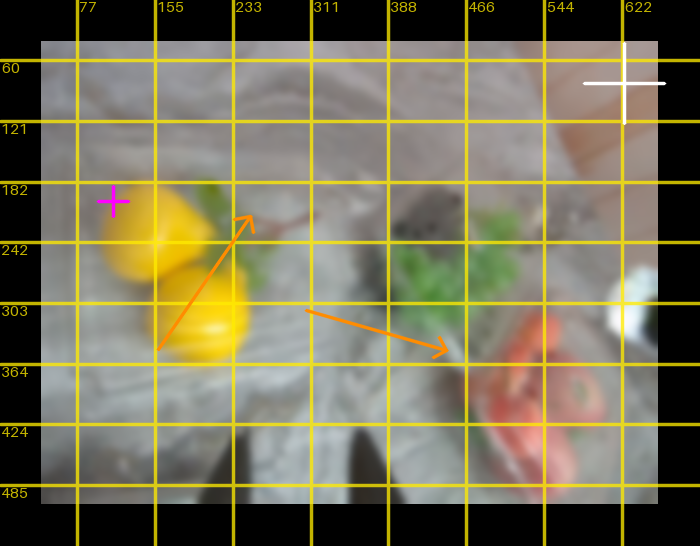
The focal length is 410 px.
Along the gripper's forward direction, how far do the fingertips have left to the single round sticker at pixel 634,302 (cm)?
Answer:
5.3 centimeters
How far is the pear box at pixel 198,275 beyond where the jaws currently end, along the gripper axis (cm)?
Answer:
13.4 centimeters
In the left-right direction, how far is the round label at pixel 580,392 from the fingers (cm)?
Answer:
22.7 centimeters right
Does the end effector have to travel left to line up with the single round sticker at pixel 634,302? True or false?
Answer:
False
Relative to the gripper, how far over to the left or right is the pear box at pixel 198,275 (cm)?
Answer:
5.8 centimeters left
